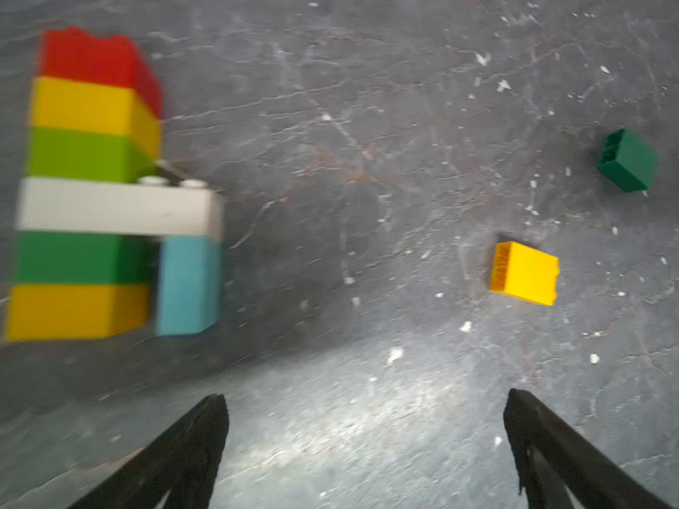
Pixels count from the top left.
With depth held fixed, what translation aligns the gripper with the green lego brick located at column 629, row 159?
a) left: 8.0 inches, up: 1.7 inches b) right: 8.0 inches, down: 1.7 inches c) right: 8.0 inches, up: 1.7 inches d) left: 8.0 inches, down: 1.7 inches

c

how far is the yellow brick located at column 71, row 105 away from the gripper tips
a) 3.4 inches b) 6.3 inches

b

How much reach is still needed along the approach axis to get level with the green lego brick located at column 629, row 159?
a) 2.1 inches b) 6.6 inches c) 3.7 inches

b

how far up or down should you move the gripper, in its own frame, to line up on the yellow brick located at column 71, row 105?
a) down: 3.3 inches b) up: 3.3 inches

b

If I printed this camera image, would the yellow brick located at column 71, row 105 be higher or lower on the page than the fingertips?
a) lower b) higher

b

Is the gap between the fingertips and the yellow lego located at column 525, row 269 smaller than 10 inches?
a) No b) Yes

b

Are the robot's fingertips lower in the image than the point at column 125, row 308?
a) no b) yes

b

